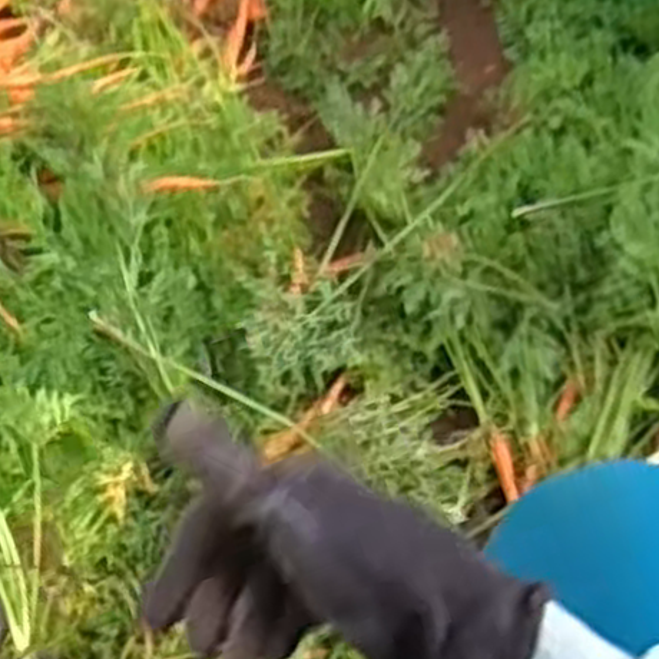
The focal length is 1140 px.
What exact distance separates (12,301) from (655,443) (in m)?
0.453

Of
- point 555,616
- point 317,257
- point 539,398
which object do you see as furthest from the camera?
point 317,257

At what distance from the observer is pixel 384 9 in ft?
3.612

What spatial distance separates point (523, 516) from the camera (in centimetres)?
56.2

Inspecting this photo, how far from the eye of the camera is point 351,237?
3.155 feet

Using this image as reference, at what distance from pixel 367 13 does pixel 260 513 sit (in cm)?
77.9

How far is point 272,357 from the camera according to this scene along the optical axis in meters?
0.828

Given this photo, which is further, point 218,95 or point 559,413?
point 218,95

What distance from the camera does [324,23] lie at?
1089 millimetres

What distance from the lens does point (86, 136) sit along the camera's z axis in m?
0.799

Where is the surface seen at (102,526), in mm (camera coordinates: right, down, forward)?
(-154, 134, 759)

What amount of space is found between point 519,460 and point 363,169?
29.2 centimetres

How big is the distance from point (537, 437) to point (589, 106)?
0.946 feet

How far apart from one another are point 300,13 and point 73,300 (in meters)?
0.449

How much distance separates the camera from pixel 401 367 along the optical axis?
878mm

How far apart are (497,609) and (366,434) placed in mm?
423

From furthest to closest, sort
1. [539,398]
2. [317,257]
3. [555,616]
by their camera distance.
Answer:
[317,257] > [539,398] > [555,616]

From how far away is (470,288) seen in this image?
2.868 ft

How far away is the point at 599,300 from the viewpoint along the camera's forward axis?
0.870m

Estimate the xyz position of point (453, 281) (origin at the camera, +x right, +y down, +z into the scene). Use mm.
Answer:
(92, -35, 871)

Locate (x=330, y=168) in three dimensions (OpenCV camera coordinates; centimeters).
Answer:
(-0.1, -13.5, 99.0)

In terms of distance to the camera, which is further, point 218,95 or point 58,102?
point 218,95

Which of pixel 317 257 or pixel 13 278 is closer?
pixel 13 278
